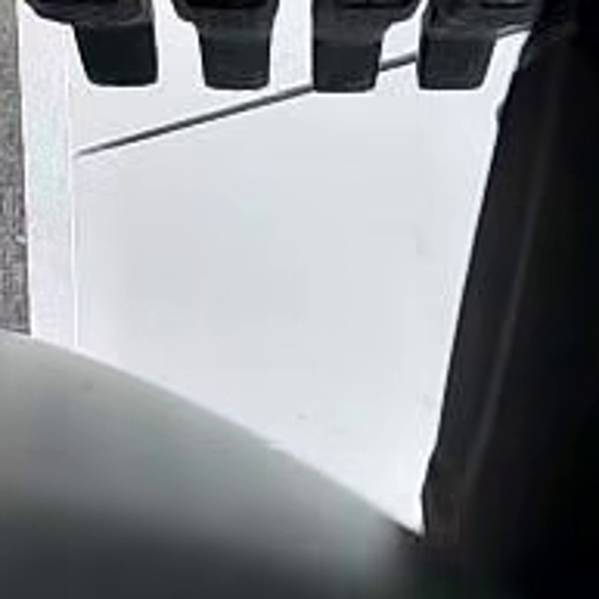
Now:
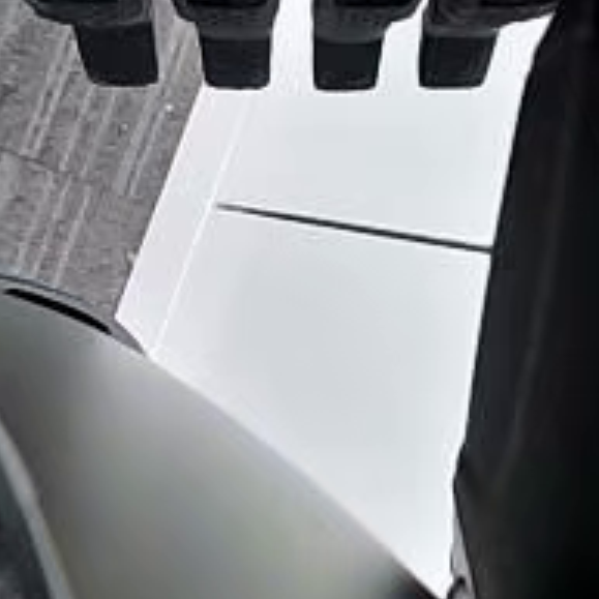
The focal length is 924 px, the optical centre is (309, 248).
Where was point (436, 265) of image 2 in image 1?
[275, 119]
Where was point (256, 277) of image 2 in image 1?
[131, 205]
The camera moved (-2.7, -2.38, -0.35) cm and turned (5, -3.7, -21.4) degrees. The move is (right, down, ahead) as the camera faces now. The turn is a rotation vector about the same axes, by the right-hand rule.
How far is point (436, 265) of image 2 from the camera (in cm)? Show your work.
Same point in image 1: (275, 119)
Lens distortion: small
Without the rotation = (275, 119) rotated by (-5, 3.7, 21.4) degrees = (368, 206)
Shift in x = 368 - 436 = -68 px
Pixels from centre = 368 - 309 = 59 px
Depth = (focal length * move right - pixels from centre * move ahead) / shift = (924 * (-2.7) - 59 * (-0.35)) / (-68) = (-2494.8 - (-20.65)) / (-68) = -2474.15 / (-68) = 36.4 cm
